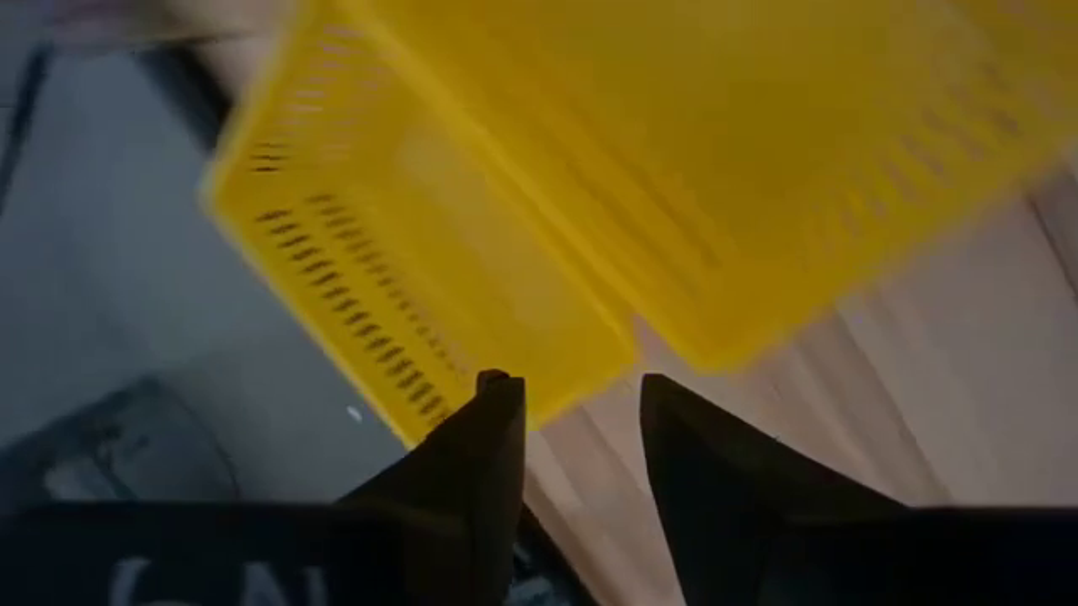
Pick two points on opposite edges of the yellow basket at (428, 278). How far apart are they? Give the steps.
Physical size: about 15.3 cm
Edges: (261, 82), (548, 417)
Size in the image = sqrt((548 - 261)^2 + (417 - 82)^2) = 441 px
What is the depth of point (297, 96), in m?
0.196
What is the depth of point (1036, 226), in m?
0.153
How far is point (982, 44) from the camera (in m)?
0.141
